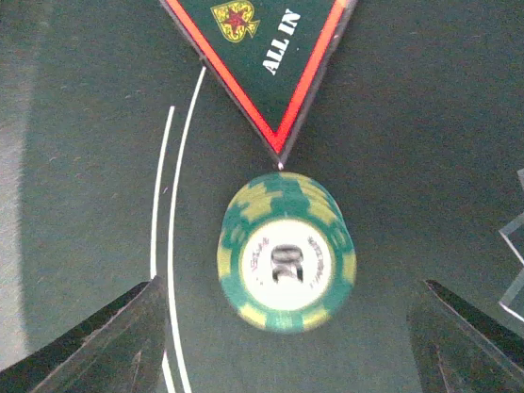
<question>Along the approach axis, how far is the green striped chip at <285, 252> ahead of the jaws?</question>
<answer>13 mm or so.</answer>
